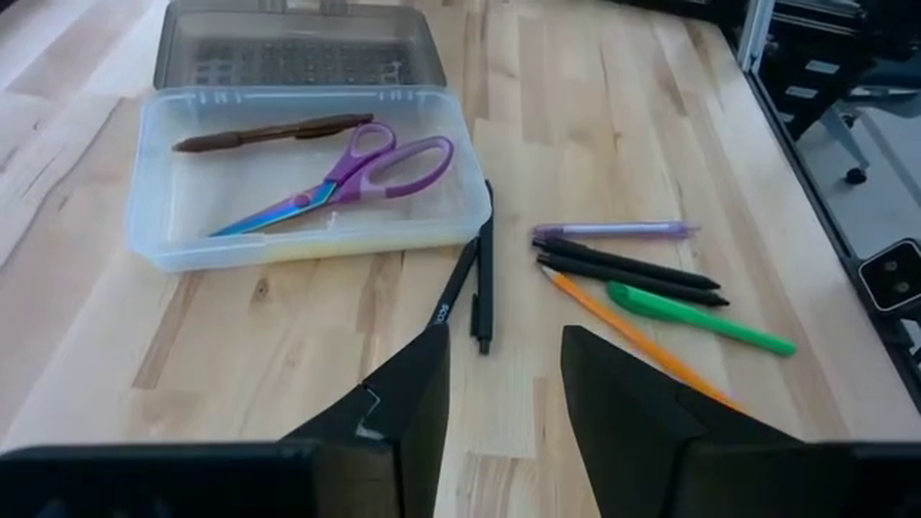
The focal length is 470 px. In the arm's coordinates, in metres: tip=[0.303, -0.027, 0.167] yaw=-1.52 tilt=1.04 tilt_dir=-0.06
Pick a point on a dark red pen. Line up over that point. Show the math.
Dark red pen: at (275, 133)
Spot straight below the gripper: (428, 502)
Gap right in the picture ~ -0.127 m
Gap up in the picture ~ 0.235 m
Picture right, in the arm's axes = (cos(yaw), sin(yaw)) = (cos(-1.52), sin(-1.52)) = (0.051, -0.999)
Picture up, in the arm's axes = (-sin(yaw), cos(yaw)) = (0.999, 0.051)
Move = gap right * picture right + gap up * picture up = -0.127 * (0.051, -0.999) + 0.235 * (0.999, 0.051) = (0.228, 0.139) m
Target = tip + move = (0.303, -0.027) + (0.228, 0.139) = (0.531, 0.112) m
Distance to move = sqrt(0.228**2 + 0.139**2) = 0.267 m
Lined up before the move (within 0.02 m)? 0.267 >= 0.02, so no
